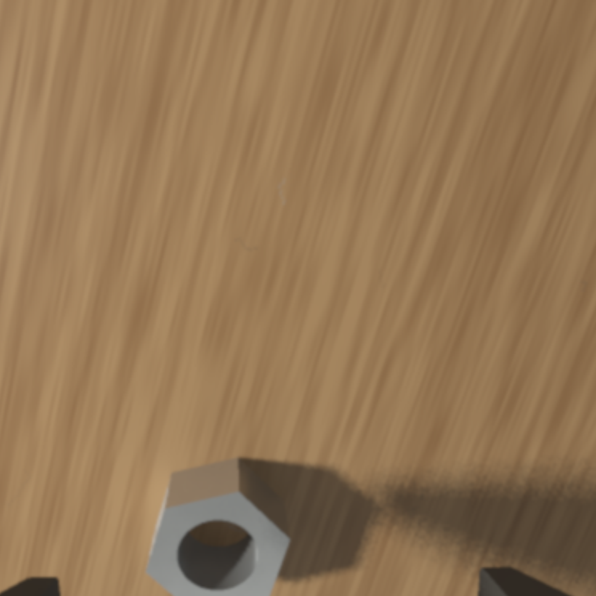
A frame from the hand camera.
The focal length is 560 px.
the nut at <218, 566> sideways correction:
left by 12 mm
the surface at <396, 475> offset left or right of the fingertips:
right by 37 mm
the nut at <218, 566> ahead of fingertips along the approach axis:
39 mm
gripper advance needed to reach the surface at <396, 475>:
50 mm
